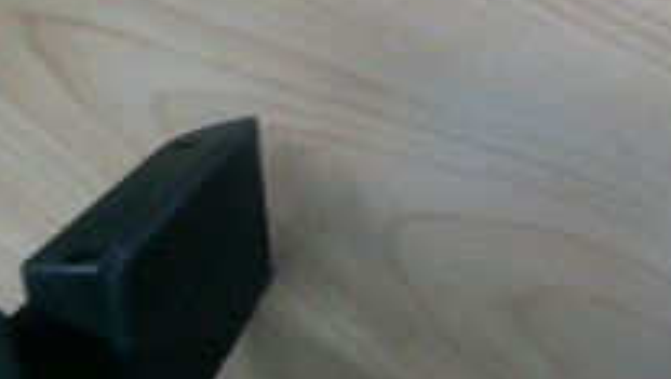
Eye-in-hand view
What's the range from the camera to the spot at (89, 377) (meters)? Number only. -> 0.067
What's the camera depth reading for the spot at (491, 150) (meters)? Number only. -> 0.107
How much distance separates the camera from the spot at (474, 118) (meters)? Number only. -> 0.110
